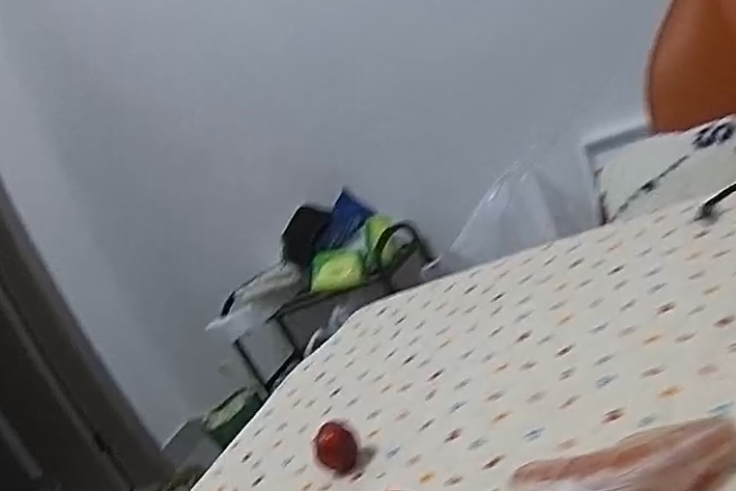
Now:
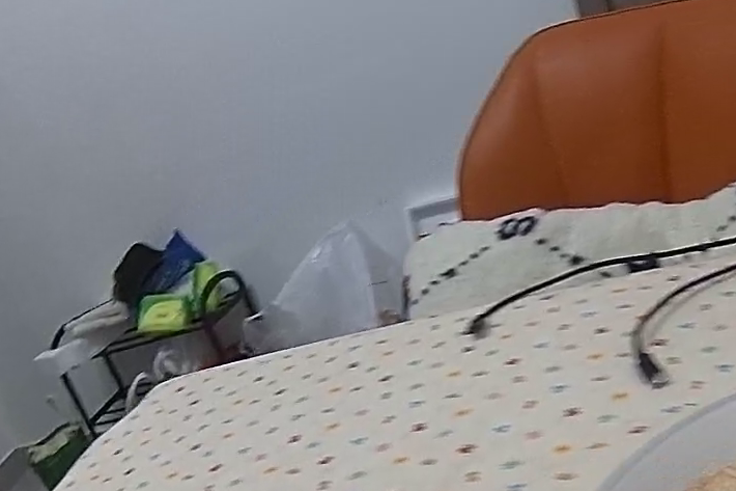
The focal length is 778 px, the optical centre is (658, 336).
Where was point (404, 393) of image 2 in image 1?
[641, 280]
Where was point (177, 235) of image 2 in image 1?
[345, 193]
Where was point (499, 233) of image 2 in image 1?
[696, 142]
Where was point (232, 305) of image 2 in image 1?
[408, 256]
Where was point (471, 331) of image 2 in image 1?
[701, 218]
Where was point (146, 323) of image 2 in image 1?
[320, 281]
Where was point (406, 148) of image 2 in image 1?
[574, 86]
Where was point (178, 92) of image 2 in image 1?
[332, 54]
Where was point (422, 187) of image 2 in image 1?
[594, 123]
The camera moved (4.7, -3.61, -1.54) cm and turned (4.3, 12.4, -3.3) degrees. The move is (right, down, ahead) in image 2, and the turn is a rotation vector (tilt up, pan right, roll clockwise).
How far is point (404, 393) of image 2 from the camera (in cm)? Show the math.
Same point in image 1: (641, 280)
Lens distortion: too large to triangulate
Depth ≈ 44.3 cm
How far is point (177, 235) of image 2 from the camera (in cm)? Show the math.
Same point in image 1: (345, 193)
Lens distortion: too large to triangulate
Depth ≈ 167.3 cm
